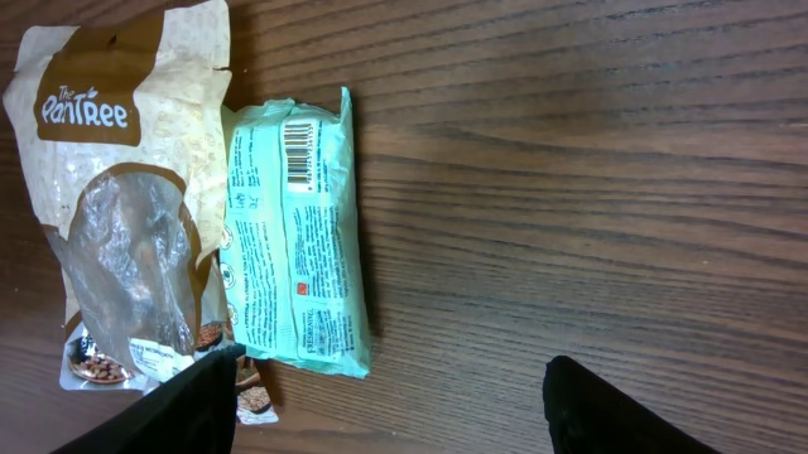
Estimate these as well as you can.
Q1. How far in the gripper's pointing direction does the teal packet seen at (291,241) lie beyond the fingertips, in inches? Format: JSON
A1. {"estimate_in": 3.4}

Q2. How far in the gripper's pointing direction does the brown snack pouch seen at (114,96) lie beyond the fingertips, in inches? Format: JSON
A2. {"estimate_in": 4.5}

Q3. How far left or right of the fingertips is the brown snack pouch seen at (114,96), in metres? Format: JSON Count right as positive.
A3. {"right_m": -0.128}

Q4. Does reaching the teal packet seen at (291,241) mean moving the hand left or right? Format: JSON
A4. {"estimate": "left"}

